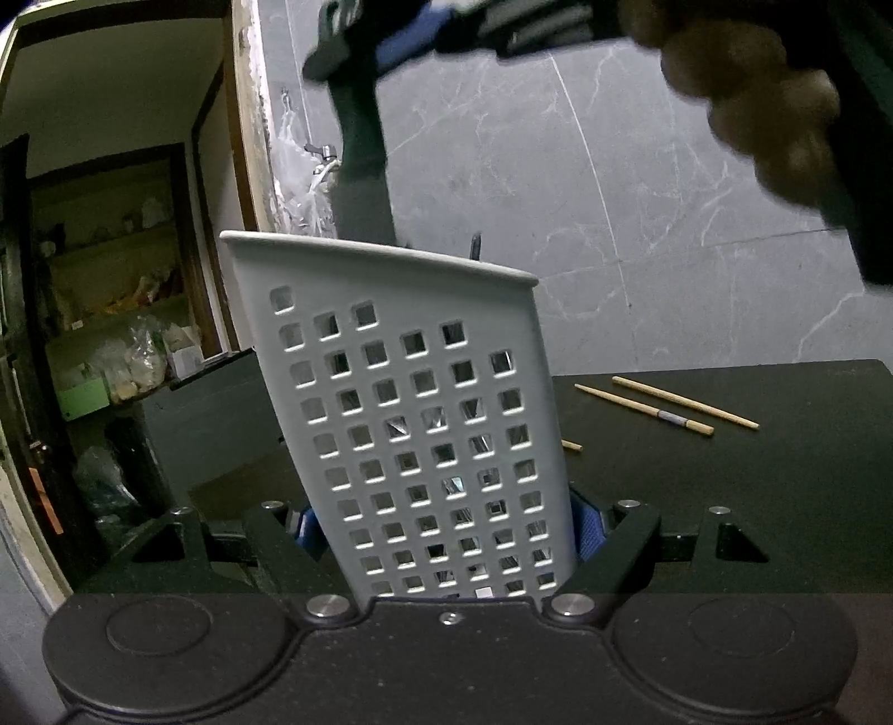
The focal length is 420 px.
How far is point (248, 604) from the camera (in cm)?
5.6
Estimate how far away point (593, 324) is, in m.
0.53
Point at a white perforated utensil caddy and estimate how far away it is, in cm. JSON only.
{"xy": [404, 366], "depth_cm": 9.3}
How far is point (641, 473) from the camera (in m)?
0.26
